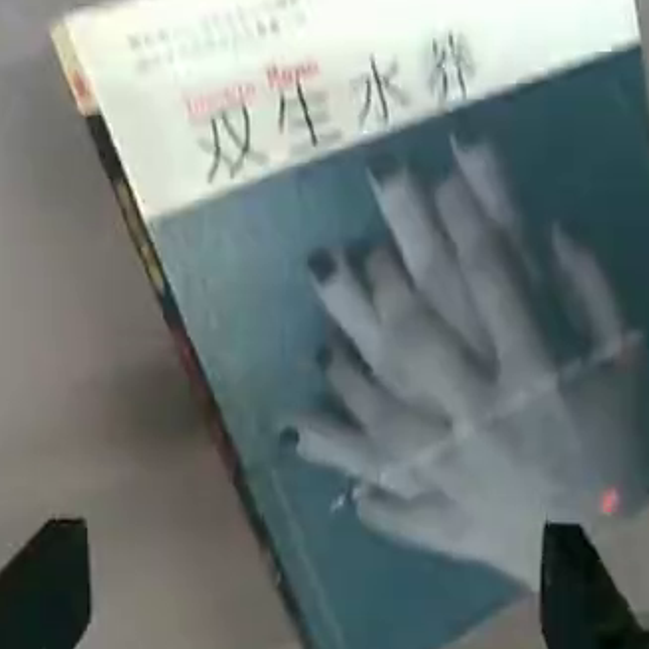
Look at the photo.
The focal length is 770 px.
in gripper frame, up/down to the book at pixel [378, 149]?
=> 8.0 cm up
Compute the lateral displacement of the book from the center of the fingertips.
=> 1.2 cm to the right
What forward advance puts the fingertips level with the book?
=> roughly 6.8 cm
